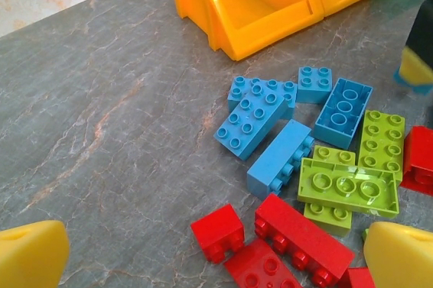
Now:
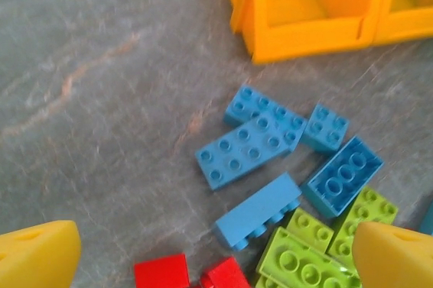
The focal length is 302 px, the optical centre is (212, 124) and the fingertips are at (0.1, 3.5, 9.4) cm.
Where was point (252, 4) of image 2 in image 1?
[217, 18]
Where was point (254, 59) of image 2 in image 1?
[236, 58]
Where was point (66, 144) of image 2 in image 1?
[109, 170]
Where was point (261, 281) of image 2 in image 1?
[307, 209]
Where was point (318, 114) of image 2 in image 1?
[303, 73]
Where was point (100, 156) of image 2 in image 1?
[139, 169]
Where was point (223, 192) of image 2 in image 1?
[249, 162]
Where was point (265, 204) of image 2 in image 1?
[283, 146]
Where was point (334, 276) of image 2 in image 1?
[368, 179]
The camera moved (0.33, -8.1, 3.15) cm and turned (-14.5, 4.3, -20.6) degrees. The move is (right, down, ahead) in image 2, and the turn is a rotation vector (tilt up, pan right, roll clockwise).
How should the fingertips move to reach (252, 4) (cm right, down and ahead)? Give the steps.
In image 1: (217, 18)
Lens distortion: small
Without the rotation = (217, 18) rotated by (14.5, -4.3, 20.6) degrees = (250, -70)
Disparity in y = -70 − 4 = -74 px
Pixels from centre = -70 − 124 = -194 px
Depth = (focal length × move down − pixels from centre × move ahead) / disparity = (302 × (-8.1) − (-194) × 3.15) / (-74) = (-2446.2 − (-611.1)) / (-74) = -1835.1 / (-74) = 24.8 cm
Right of the camera = (x − centre x) × depth / focal length = (252 − 212) × 24.8 / 302 = 3.3 cm
Down from the camera = (y − centre y) × depth / focal length = (4 − 124) × 24.8 / 302 = -9.9 cm
From the fingertips = (right, down, depth) − fingertips = (3.3, -9.9, 24.8) − (0.1, 3.5, 9.4) = (3.2, -13.4, 15.4) cm
If I closed now, would that point be between the fingertips? no
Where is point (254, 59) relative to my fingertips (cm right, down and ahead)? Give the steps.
In image 1: (236, 58)
Lens distortion: small
Without the rotation = (236, 58) rotated by (14.5, -4.3, 20.6) degrees = (253, -16)
Disparity in y = -16 − 59 = -75 px
Pixels from centre = -16 − 124 = -140 px
Depth = (focal length × move down − pixels from centre × move ahead) / disparity = (302 × (-8.1) − (-140) × 3.15) / (-75) = (-2446.2 − (-441)) / (-75) = -2005.2 / (-75) = 26.7 cm
Right of the camera = (x − centre x) × depth / focal length = (254 − 212) × 26.7 / 302 = 3.7 cm
Down from the camera = (y − centre y) × depth / focal length = (59 − 124) × 26.7 / 302 = -5.7 cm
From the fingertips = (right, down, depth) − fingertips = (3.7, -5.7, 26.7) − (0.1, 3.5, 9.4) = (3.6, -9.2, 17.3) cm
If I closed now, would that point be between the fingertips? no
